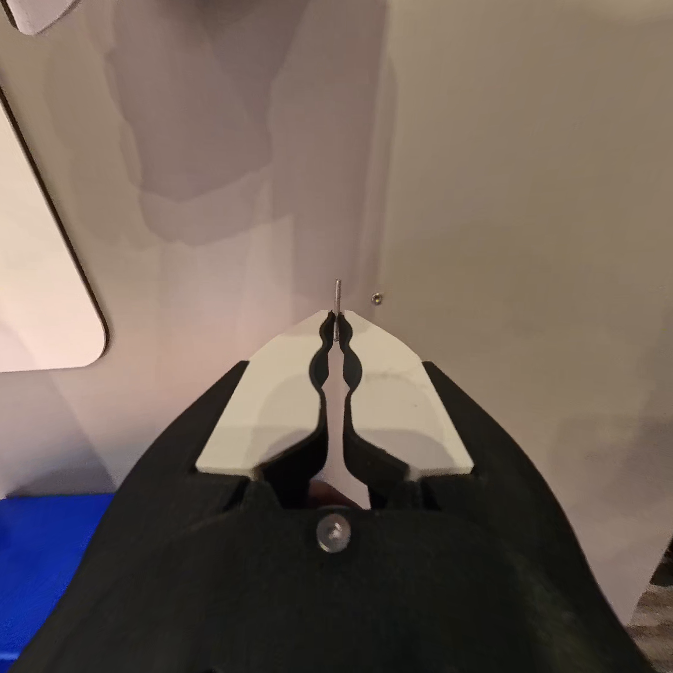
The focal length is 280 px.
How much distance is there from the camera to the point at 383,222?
147mm

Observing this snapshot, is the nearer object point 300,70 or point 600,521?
point 300,70

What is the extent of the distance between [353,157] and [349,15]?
0.165ft

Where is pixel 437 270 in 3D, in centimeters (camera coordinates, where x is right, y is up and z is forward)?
(5.5, 3.6, 15.5)

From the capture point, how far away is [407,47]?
120 mm

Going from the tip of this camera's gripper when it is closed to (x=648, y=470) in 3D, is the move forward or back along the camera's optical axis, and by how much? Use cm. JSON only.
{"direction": "forward", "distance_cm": 5.7}

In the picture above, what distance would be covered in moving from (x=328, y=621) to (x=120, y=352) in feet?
0.678

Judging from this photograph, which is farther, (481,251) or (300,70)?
(481,251)

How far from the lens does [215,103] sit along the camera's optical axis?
0.131 meters

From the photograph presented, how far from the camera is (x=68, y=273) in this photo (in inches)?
6.45

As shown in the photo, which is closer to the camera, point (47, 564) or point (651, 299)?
point (651, 299)

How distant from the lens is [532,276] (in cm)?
15.3

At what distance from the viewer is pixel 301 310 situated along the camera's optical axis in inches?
6.65

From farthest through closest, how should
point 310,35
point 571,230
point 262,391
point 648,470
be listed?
point 648,470, point 571,230, point 310,35, point 262,391

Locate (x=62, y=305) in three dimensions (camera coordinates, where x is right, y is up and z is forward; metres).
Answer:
(-0.167, 0.019, 0.172)

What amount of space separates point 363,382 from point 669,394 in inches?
8.62

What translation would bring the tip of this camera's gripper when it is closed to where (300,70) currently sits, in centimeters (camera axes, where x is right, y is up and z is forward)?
(-1.6, 10.7, -1.8)

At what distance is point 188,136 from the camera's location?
13.7 centimetres

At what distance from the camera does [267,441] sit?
6.8 cm

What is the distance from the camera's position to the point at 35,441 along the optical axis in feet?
0.735

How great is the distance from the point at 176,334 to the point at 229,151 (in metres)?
0.110

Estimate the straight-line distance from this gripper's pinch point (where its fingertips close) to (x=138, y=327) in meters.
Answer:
0.131

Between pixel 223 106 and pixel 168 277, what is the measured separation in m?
0.092

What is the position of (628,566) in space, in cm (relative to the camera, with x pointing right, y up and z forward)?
(24.9, -19.6, 24.1)

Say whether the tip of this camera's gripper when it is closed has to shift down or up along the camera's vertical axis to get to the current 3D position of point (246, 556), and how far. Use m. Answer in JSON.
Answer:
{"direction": "down", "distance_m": 0.046}

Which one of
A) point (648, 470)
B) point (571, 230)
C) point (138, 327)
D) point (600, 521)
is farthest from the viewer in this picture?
point (600, 521)

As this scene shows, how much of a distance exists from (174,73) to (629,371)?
0.951 ft
